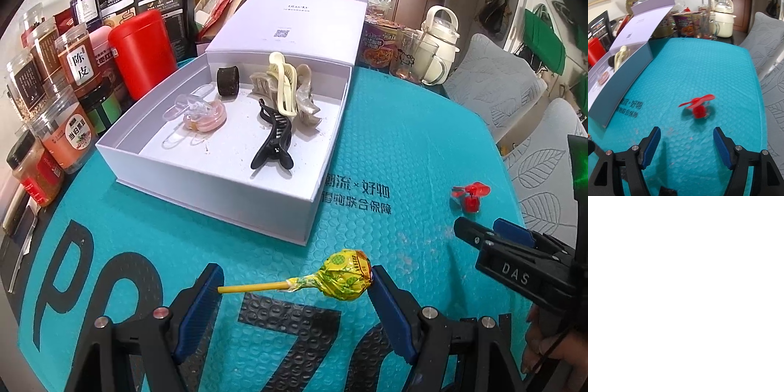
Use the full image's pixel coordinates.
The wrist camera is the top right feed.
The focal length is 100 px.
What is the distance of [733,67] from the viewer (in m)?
0.194

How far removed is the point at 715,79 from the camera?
0.183 m

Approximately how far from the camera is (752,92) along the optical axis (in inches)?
6.03

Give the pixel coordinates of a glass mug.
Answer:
(707, 26)

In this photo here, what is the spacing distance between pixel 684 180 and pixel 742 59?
27.9cm

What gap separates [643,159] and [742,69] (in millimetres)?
234

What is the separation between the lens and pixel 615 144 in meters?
0.127

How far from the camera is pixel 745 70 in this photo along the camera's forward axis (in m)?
0.185

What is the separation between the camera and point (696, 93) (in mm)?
171

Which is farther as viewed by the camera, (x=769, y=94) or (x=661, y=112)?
(x=769, y=94)

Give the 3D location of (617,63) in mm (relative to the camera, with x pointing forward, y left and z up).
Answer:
(205, 185, 96)

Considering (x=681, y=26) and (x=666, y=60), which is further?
(x=681, y=26)

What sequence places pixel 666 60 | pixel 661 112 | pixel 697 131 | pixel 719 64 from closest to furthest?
pixel 697 131 → pixel 661 112 → pixel 719 64 → pixel 666 60

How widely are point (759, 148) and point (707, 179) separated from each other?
0.289 ft

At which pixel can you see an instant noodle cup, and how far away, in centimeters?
(684, 24), 31.4 centimeters

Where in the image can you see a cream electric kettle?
[723,18]

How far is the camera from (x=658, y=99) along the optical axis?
173 millimetres

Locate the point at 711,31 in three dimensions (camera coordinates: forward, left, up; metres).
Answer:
(0.277, -0.090, 0.238)

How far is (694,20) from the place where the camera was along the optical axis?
260 mm

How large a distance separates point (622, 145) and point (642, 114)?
2.74 inches
